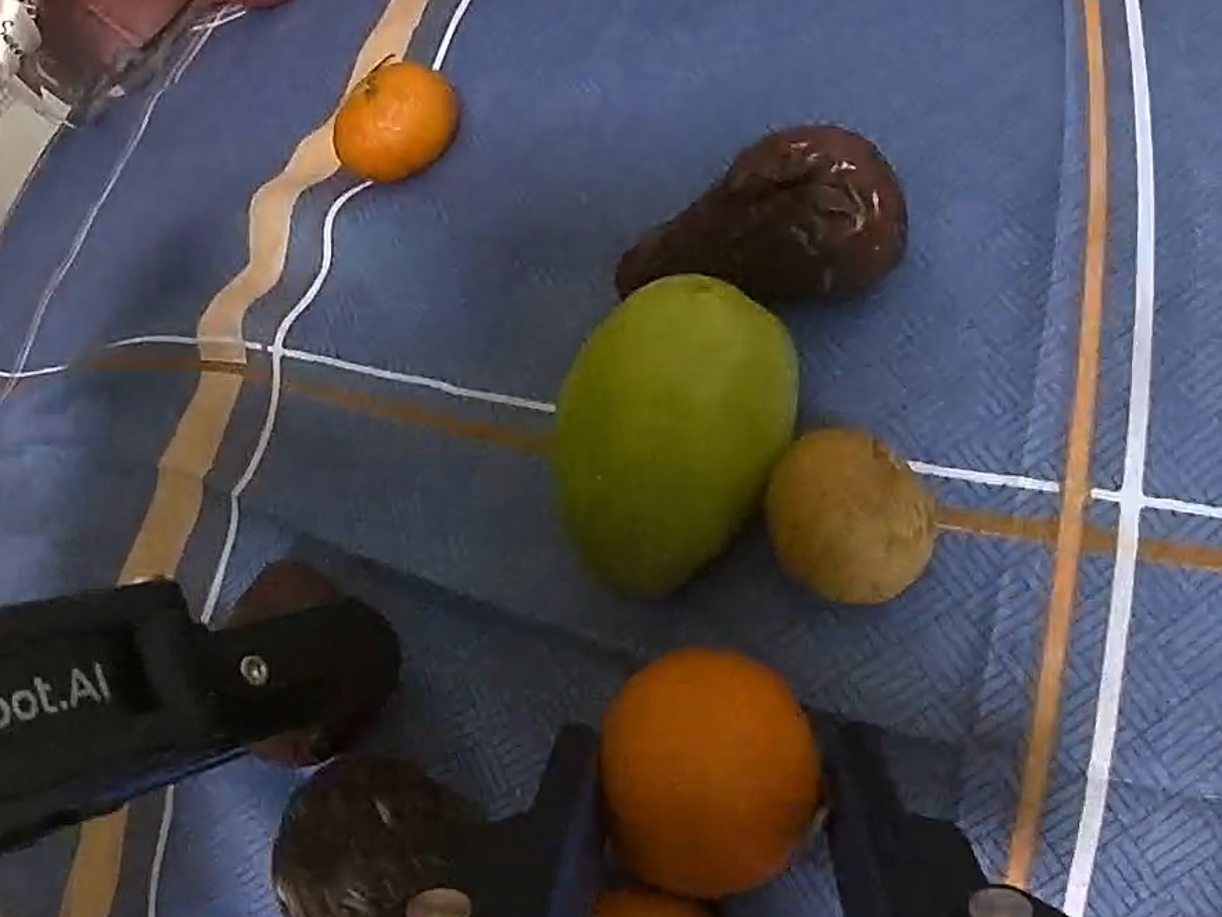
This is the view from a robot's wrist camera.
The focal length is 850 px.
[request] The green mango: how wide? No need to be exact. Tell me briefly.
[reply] Around 4 cm, I'd say.
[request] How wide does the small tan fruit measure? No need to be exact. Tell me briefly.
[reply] 3 cm or so.
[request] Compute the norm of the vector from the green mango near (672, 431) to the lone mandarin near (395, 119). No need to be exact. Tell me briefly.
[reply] Around 14 cm.
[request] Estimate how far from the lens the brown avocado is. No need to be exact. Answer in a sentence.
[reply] I'd say 13 cm.
